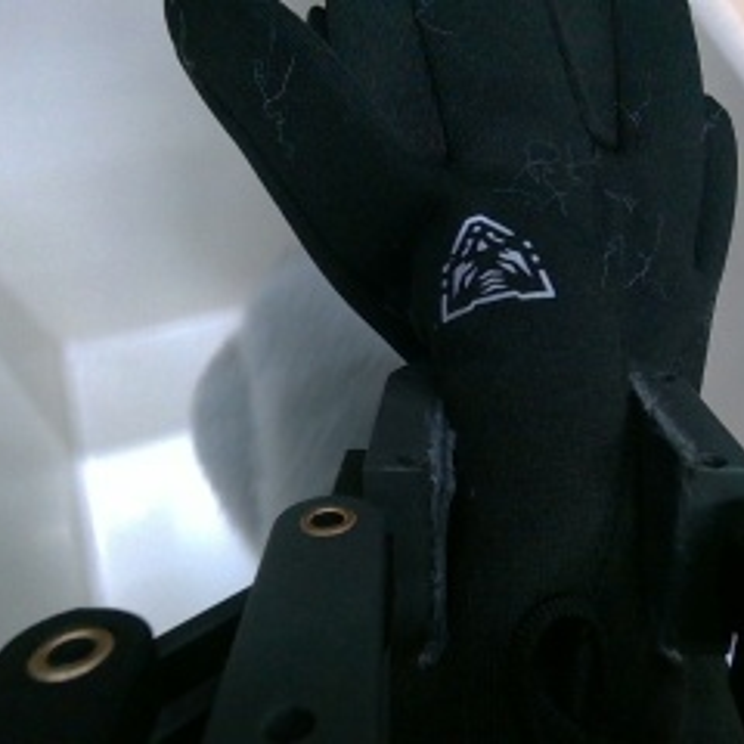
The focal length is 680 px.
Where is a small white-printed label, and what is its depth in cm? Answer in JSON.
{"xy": [497, 271], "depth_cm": 9.4}
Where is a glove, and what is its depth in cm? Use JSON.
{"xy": [488, 144], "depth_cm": 11.0}
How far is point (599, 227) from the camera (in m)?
0.11
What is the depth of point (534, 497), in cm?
8.3
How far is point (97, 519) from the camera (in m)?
0.24
